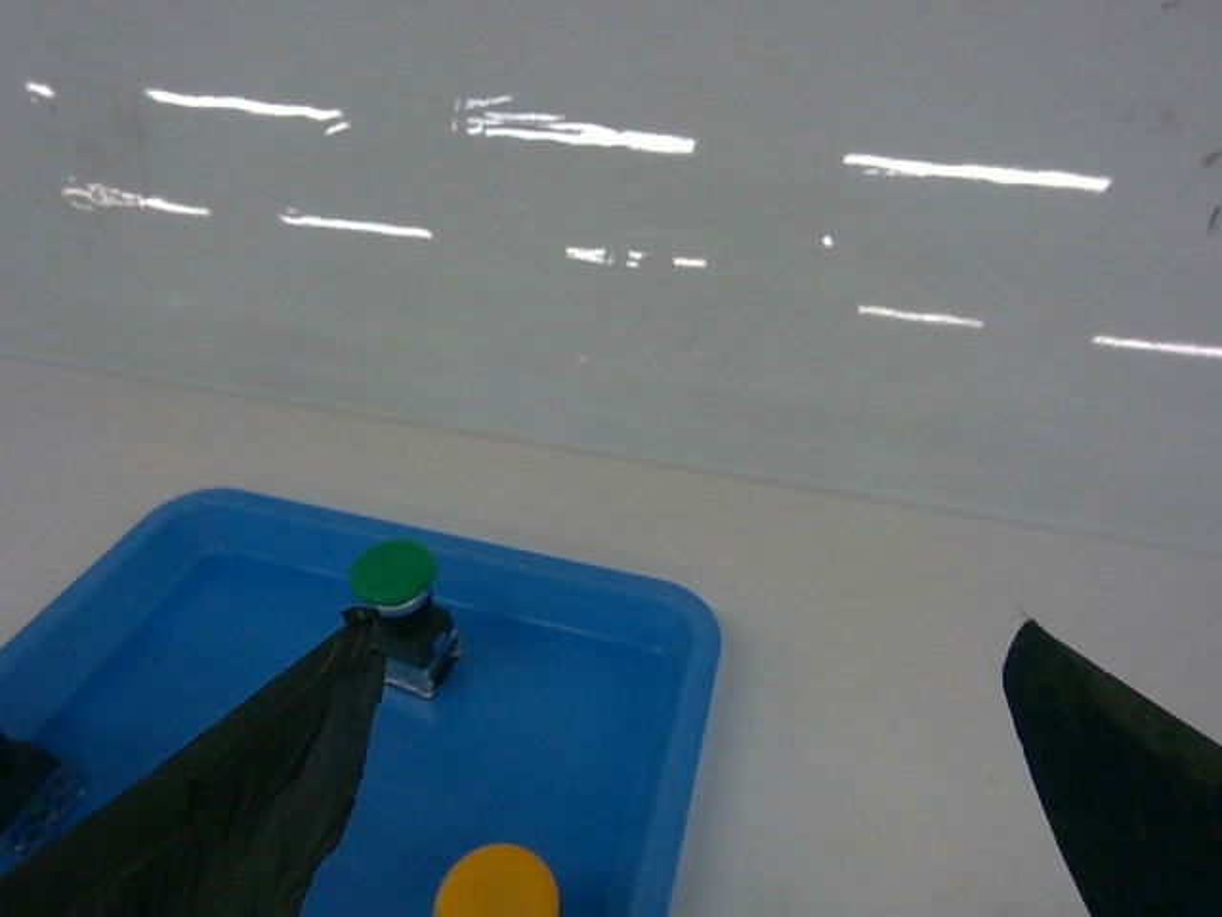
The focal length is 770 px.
[request] Is the width of the green button too great for fingers that open to 2.1 cm? Reply YES or NO.
[reply] YES
[request] In camera-relative terms, what left/right, up/down and forward/back movement carries the green button at (392, 574) to the position of the yellow cap at (499, 879)? (Unit: centimetres) Round it.
[reply] right 6; down 9; back 10
